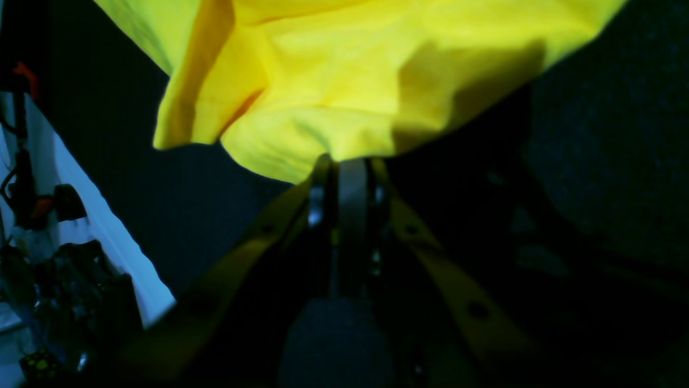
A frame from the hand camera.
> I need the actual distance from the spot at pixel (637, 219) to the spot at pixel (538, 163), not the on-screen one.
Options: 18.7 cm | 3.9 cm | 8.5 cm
3.9 cm
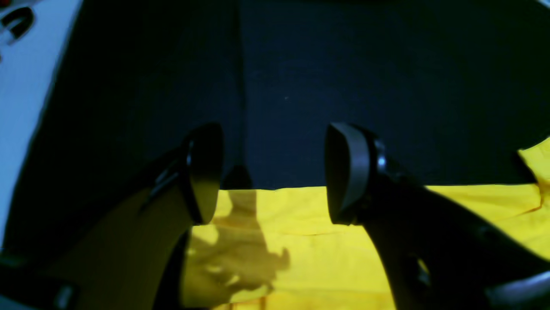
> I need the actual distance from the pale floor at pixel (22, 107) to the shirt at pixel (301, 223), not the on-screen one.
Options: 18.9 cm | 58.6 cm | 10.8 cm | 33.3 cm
33.3 cm
